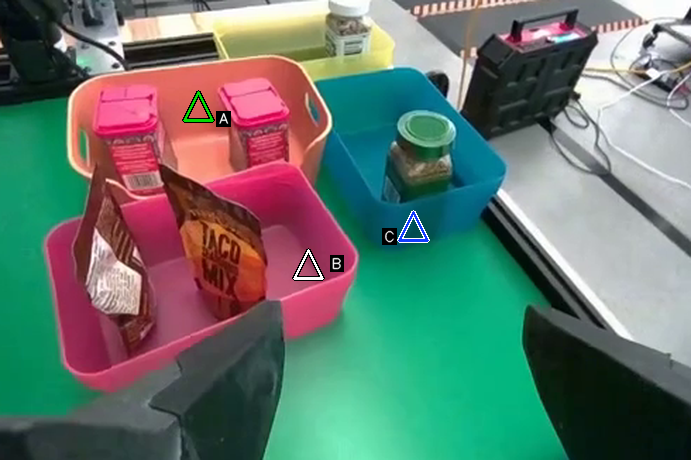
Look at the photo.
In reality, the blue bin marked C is 8.1 inches wide.
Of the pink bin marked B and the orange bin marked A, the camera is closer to the pink bin.
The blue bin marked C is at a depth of 15.4 inches.
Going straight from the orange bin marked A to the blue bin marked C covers 10.0 inches.
